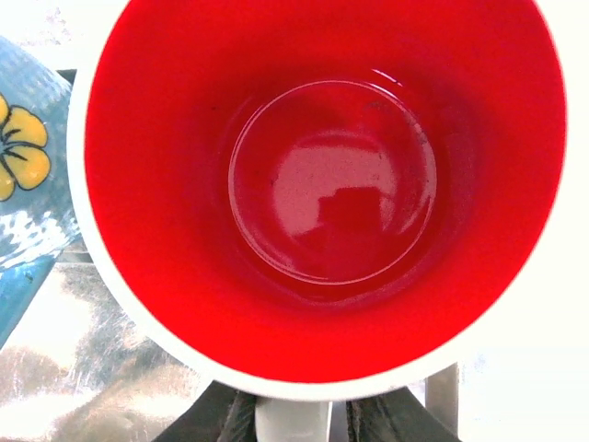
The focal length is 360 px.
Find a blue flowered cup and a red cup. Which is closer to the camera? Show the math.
Blue flowered cup: at (38, 220), depth: about 9.5 cm
Red cup: at (316, 186), depth: about 12.3 cm
Compare the depths: 9.5 < 12.3
Closer to the camera: blue flowered cup
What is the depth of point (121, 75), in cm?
6.6
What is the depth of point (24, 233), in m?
0.092
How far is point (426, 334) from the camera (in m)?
0.059
